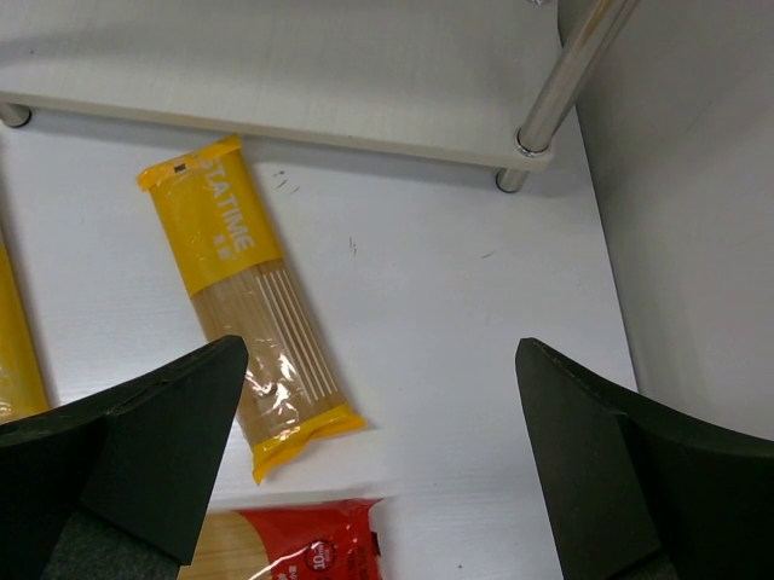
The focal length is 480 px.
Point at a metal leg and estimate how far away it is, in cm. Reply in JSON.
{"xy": [560, 83], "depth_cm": 31.2}
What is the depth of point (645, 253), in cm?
42.7
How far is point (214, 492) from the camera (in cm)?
35.7
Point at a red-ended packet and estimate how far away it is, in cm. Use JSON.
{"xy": [321, 540], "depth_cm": 32.4}
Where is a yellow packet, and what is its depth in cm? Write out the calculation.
Location: (240, 286)
Edges: (179, 157), (306, 442)
Apparent size = sqrt((306 - 179)**2 + (442 - 157)**2) = 312 px
Real size ~ 26.2 cm
Depth = focal length * real size / apparent size = 480 * 26.2 / 312 = 40.3 cm
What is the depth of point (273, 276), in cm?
38.5
